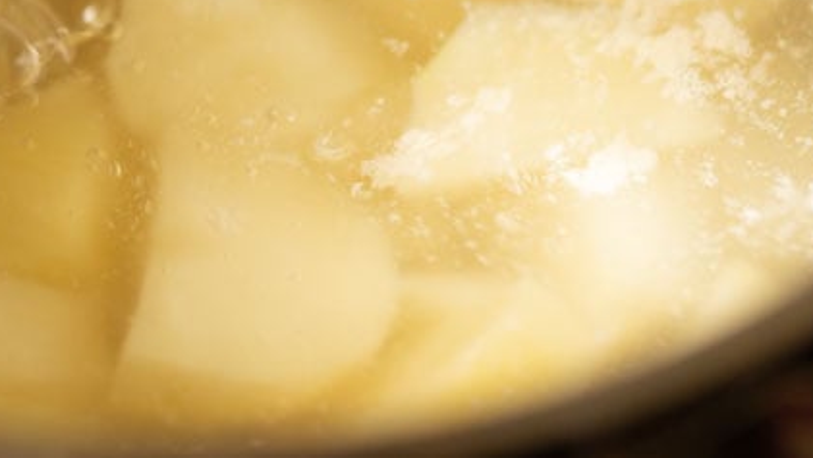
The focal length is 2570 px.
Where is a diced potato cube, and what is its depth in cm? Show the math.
Pixel: (547, 97)
Edges: (369, 163), (705, 62)
Apparent size = sqrt((705 - 369)**2 + (163 - 62)**2) = 351 px
True size ~ 4.1 cm
Depth = focal length * true size / apparent size = 2570 * 4.1 / 351 = 30.0 cm
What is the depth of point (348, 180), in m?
0.291
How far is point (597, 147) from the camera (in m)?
0.294
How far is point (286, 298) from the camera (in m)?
0.277
